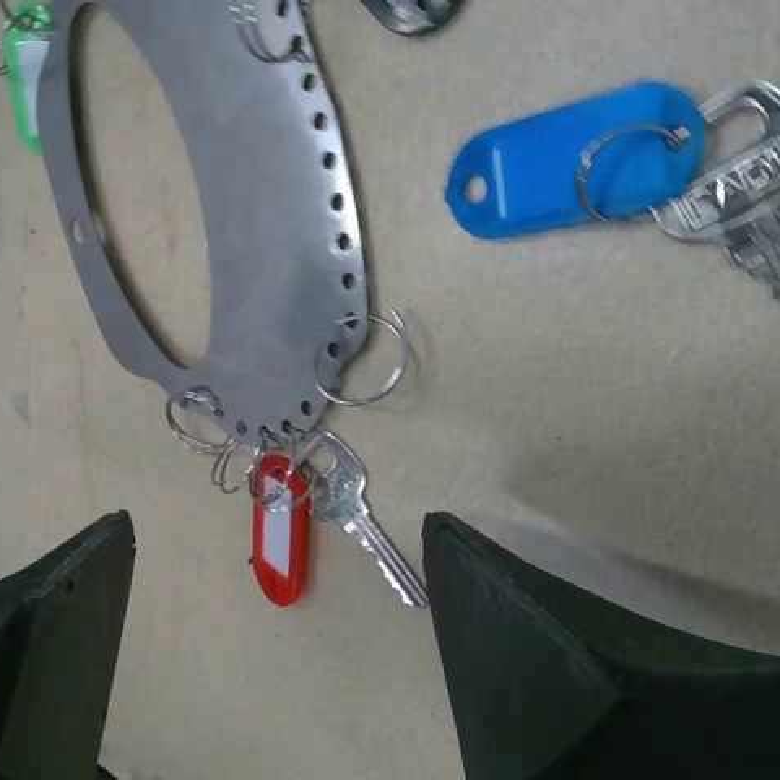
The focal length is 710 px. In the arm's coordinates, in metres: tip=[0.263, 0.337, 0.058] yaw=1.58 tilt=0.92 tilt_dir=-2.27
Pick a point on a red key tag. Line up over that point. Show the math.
Red key tag: pixel (281, 524)
Where the gripper would land: (406, 468)
Offset right in the image ≈ -0.039 m
Offset up in the image ≈ -0.026 m
Image right, in the arm's axes = (cos(yaw), sin(yaw)) = (cos(1.58), sin(1.58)) = (-0.009, 1.000)
Image up, in the arm's axes = (-sin(yaw), cos(yaw)) = (-1.000, -0.009)
Move = offset right × image right + offset up × image up = -0.039 × (-0.009, 1.000) + (-0.026) × (-1.000, -0.009) = (0.026, -0.039) m
Target = tip + move = (0.263, 0.337) + (0.026, -0.039) = (0.289, 0.298) m
Distance to move = √(0.026² + (-0.039)²) = 0.047 m
Lined up before moving (within 0.02 m)? 0.047 ≥ 0.02, so no
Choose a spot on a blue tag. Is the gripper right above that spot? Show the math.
Blue tag: pixel (511, 182)
Where the gripper would land: (406, 468)
Offset right in the image ≈ 0.026 m
Offset up in the image ≈ 0.069 m
Image right, in the arm's axes = (cos(yaw), sin(yaw)) = (cos(1.58), sin(1.58)) = (-0.009, 1.000)
Image up, in the arm's axes = (-sin(yaw), cos(yaw)) = (-1.000, -0.009)
Move = offset right × image right + offset up × image up = 0.026 × (-0.009, 1.000) + 0.069 × (-1.000, -0.009) = (-0.069, 0.025) m
Target = tip + move = (0.263, 0.337) + (-0.069, 0.025) = (0.194, 0.362) m
Distance to move = √((-0.069)² + 0.025²) = 0.073 m
Lined up (within 0.02 m)? 0.073 ≥ 0.02, so no
